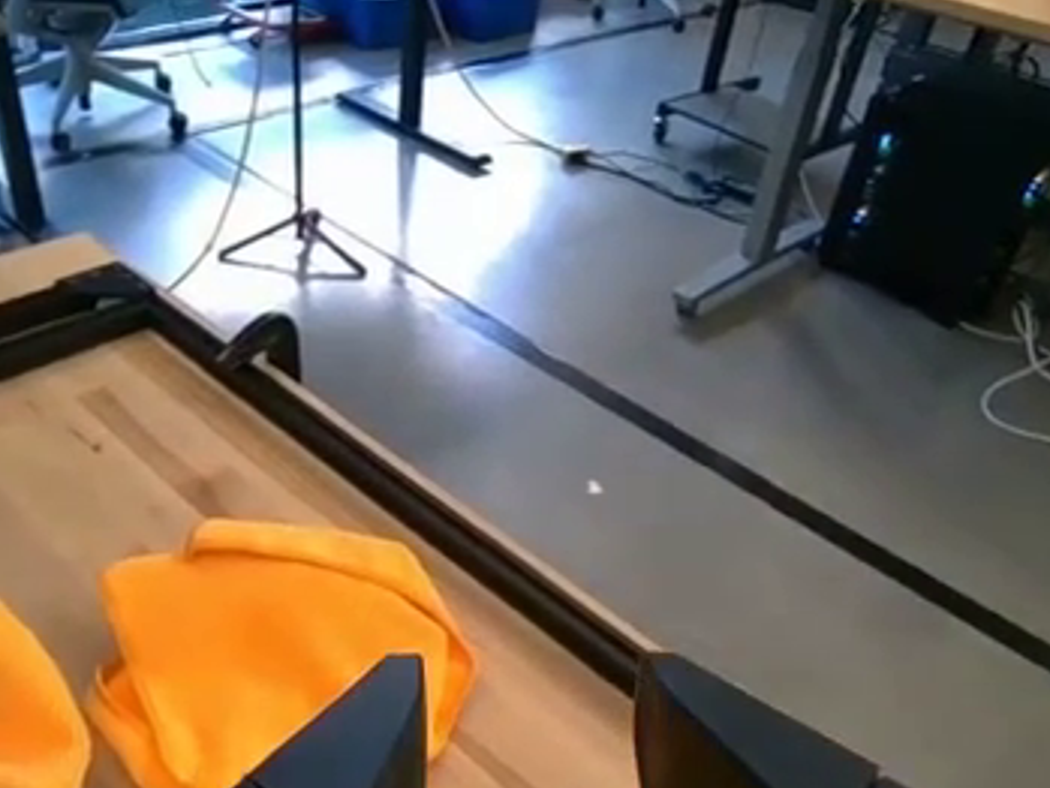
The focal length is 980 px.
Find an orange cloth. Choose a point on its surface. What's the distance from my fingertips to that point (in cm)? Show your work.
Where the fingertips would meet: at (545, 692), depth ≈ 10.9 cm
Orange cloth: at (263, 615), depth ≈ 52.0 cm
Forward = object depth − fingertip depth = 52.0 − 10.9 = 41.1 cm
Right of the fingertips ≈ -11.0 cm
Down from the fingertips ≈ 2.9 cm
Straight-line distance = √(forward² + right² + down²) = √(41.1² + (-11.0)² + 2.9²) = 42.6 cm
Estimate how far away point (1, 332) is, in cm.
77.4
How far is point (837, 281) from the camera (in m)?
2.919
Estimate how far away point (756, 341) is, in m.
2.613
